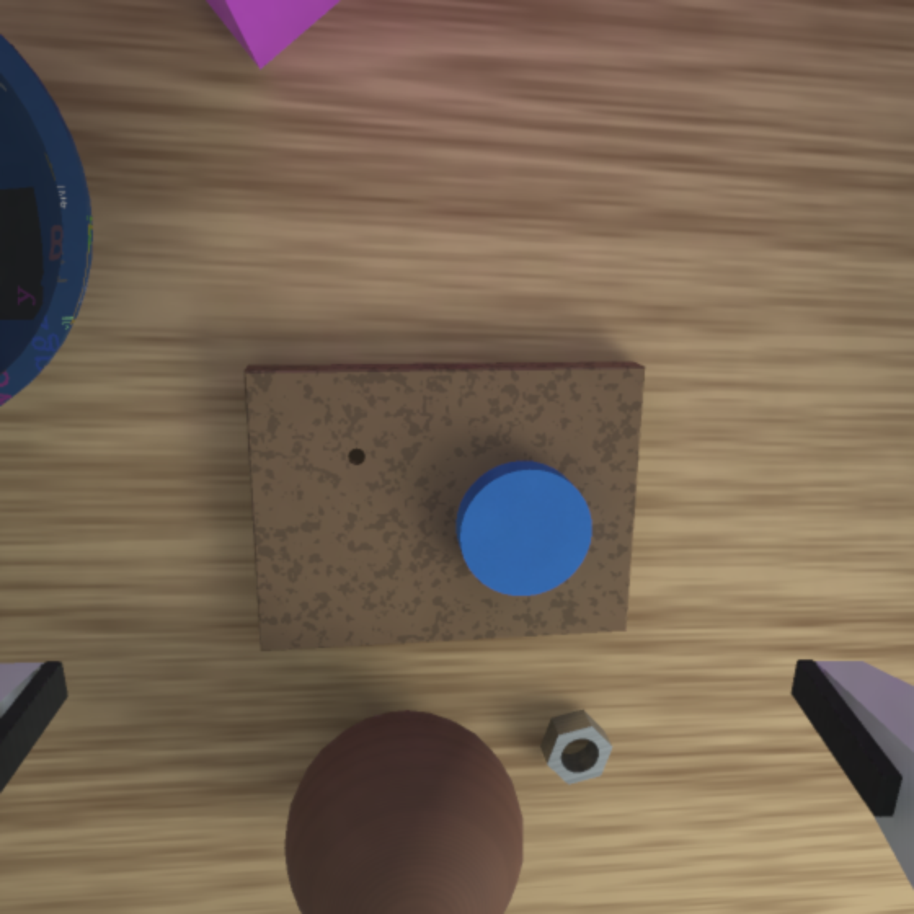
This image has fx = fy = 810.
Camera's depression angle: 73 degrees
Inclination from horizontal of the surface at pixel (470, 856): 37 degrees
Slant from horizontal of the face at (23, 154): 43 degrees
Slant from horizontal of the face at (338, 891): 37 degrees
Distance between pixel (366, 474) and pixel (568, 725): 0.09 m
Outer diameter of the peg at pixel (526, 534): 0.03 m
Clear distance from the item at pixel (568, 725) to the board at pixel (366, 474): 0.03 m
